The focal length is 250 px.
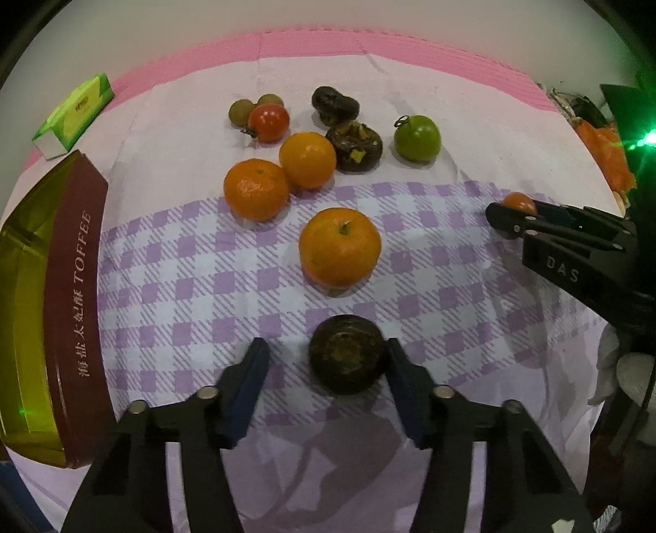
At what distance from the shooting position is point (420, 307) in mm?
135

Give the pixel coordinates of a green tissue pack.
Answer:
(76, 110)

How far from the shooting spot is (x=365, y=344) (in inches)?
4.16

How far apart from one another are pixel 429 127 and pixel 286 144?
0.103 metres

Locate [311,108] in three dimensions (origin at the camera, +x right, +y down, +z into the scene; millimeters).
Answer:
(-13, -151, 188)

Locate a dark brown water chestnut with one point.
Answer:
[346,356]

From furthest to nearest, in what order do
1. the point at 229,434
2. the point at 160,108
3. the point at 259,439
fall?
1. the point at 160,108
2. the point at 259,439
3. the point at 229,434

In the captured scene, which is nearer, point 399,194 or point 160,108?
point 399,194

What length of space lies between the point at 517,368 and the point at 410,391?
109 mm

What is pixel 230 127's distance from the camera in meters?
0.174

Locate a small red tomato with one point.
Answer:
(268,121)

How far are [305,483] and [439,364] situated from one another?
0.098m

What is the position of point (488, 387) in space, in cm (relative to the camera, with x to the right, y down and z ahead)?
(9.9, 6.6, 12.1)

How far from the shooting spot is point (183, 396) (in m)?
0.109

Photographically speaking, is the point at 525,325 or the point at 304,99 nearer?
the point at 525,325

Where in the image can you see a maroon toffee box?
(74,307)

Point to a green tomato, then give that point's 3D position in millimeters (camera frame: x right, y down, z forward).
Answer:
(417,137), at (64, -99, 149)

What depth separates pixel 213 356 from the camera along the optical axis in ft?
0.387

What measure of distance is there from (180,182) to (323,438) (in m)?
0.190

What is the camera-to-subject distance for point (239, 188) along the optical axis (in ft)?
0.398

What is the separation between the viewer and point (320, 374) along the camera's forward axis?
10.7 cm

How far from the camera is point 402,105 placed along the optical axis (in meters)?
0.197
